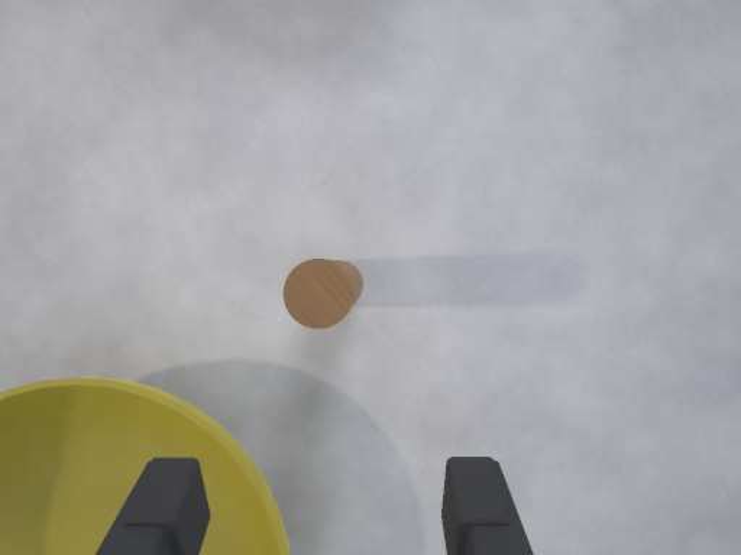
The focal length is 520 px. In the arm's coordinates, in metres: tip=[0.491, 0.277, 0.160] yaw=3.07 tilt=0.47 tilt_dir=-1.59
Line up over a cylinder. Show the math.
Cylinder: pixel (322, 292)
Going straight down, the gripper lands at: (357, 362)
Gap right in the image ≈ -0.008 m
Gap up in the image ≈ 0.041 m
Image right, in the arm's axes = (cos(yaw), sin(yaw)) = (cos(3.07), sin(3.07)) = (-0.997, 0.072)
Image up, in the arm's axes = (-sin(yaw), cos(yaw)) = (-0.072, -0.997)
Move = gap right × image right + gap up × image up = -0.008 × (-0.997, 0.072) + 0.041 × (-0.072, -0.997) = (0.005, -0.041) m
Goal = tip + move = (0.491, 0.277) + (0.005, -0.041) = (0.496, 0.236) m
Length of the move = √(0.005² + (-0.041)²) = 0.041 m
Already lined up (within 0.02 m)? 0.041 ≥ 0.02, so no
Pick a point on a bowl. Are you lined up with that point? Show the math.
Bowl: pixel (100, 458)
Going straight down, the gripper lands at: (357, 362)
Gap right in the image ≈ -0.133 m
Gap up in the image ≈ -0.050 m
Image right, in the arm's axes = (cos(yaw), sin(yaw)) = (cos(3.07), sin(3.07)) = (-0.997, 0.072)
Image up, in the arm's axes = (-sin(yaw), cos(yaw)) = (-0.072, -0.997)
Move = gap right × image right + gap up × image up = -0.133 × (-0.997, 0.072) + (-0.050) × (-0.072, -0.997) = (0.136, 0.040) m
Goal = tip + move = (0.491, 0.277) + (0.136, 0.040) = (0.627, 0.317) m
Length of the move = √(0.136² + 0.040²) = 0.142 m
Lined up (within 0.02 m)? 0.142 ≥ 0.02, so no
